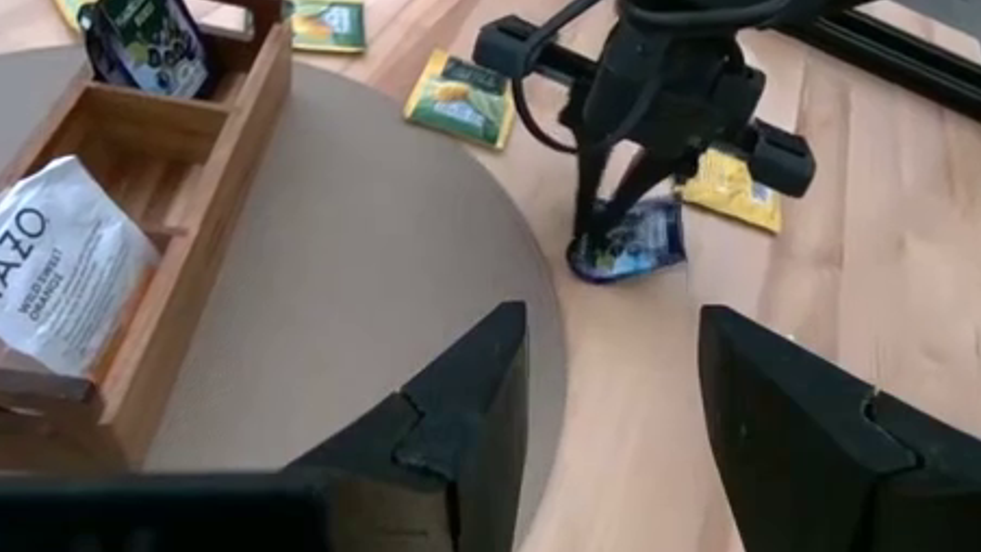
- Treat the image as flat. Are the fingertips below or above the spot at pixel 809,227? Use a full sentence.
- The fingertips appear below the spot at pixel 809,227 in the image.
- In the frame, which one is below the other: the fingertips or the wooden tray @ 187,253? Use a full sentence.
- The fingertips appear below the wooden tray @ 187,253 in the frame.
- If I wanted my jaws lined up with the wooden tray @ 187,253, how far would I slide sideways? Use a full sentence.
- I need to move sideways to line up with the wooden tray @ 187,253, and the move is 15.6 centimetres left.
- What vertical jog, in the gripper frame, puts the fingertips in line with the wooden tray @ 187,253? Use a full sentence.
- The up/down move of the end effector in its own frame that lines it up with the wooden tray @ 187,253 is 5.2 centimetres down.
